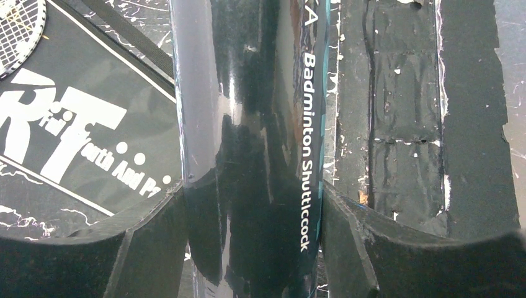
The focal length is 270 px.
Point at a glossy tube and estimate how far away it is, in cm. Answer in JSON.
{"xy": [250, 43], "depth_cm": 8.9}
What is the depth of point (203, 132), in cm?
9.9
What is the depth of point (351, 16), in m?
0.305
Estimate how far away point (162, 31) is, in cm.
33.1
